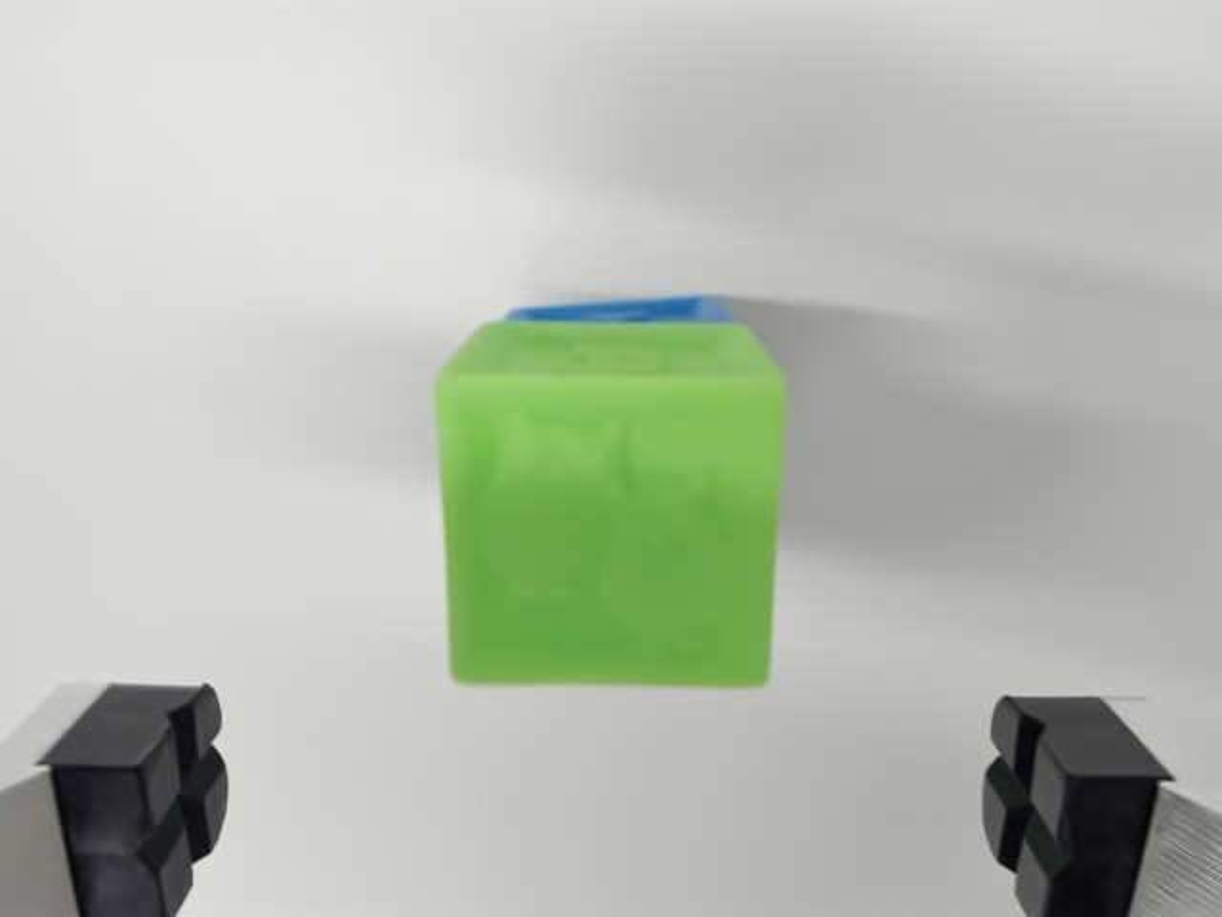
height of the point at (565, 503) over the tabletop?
It's 10.6 cm up.
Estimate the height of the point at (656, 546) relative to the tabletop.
Its height is 10.6 cm.
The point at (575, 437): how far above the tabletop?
It's 10.6 cm up.
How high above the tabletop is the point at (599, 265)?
Its height is 0.0 cm.
